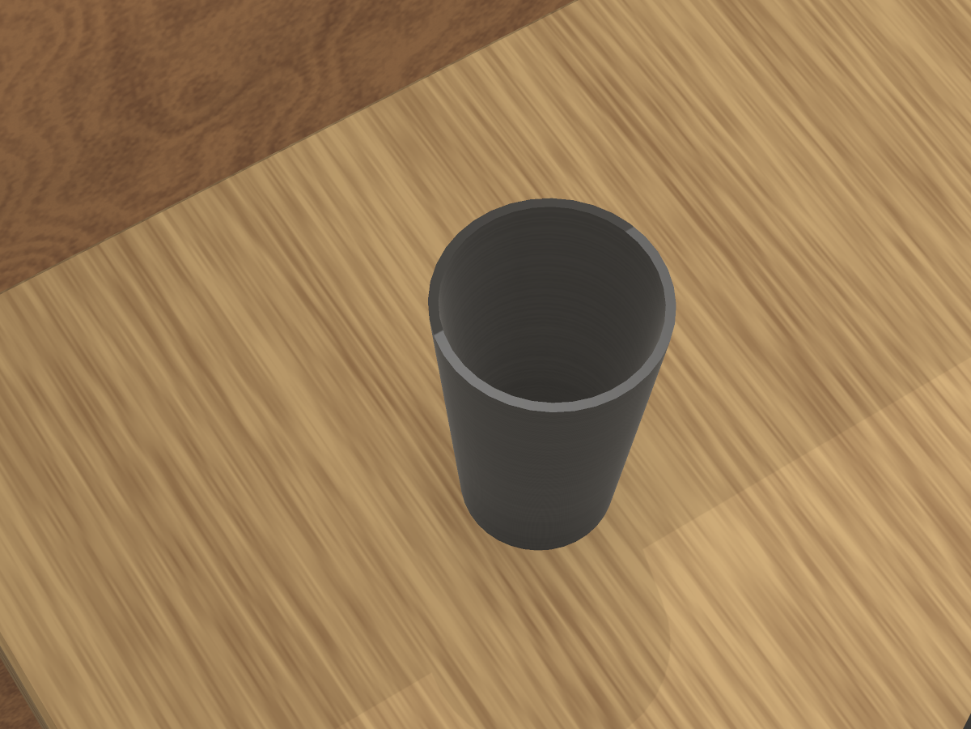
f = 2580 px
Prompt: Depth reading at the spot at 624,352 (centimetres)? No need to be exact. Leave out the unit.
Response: 79

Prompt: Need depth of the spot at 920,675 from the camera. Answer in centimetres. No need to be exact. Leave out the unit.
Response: 81

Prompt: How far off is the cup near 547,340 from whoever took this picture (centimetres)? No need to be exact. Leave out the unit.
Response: 81

